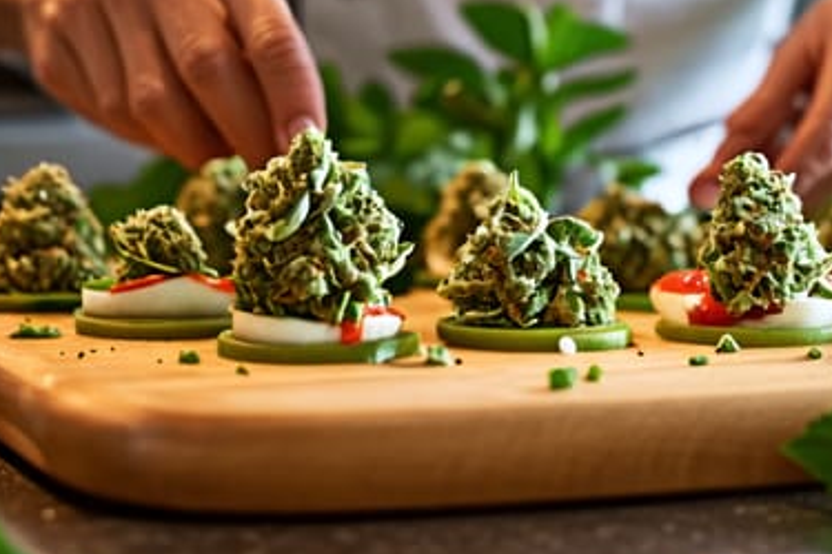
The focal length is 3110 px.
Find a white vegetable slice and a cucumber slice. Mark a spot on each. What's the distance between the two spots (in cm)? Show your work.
White vegetable slice: at (309, 329), depth ≈ 87.3 cm
Cucumber slice: at (318, 351), depth ≈ 87.1 cm
Gap in the image plane ≈ 0.7 cm
Depth gap = 87.3 − 87.1 = 0.2 cm
Straight-line distance = √(gap in the image plane² + depth gap²) = √(0.7² + 0.2²) = 0.7 cm
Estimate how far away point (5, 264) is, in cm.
98.7
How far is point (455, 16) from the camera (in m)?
1.333
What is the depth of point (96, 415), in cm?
80.3
